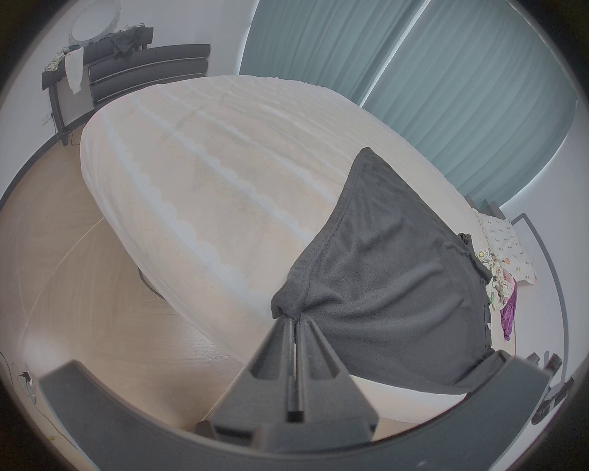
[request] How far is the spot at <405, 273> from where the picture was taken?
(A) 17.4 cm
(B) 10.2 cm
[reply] A
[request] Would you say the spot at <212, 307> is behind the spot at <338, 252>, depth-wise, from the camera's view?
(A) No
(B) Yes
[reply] A
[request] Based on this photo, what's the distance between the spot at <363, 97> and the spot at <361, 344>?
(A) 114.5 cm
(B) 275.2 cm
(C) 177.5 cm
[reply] C
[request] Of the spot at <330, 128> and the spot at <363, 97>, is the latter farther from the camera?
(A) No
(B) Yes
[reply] B
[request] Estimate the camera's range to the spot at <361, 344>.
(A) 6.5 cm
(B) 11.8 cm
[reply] B
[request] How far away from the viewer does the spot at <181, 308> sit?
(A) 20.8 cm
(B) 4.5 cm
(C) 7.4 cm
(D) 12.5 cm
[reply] D
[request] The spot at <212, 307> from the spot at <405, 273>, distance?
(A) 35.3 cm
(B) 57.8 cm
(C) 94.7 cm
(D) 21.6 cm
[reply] D
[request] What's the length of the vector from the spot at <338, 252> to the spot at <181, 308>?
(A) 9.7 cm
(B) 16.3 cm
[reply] B
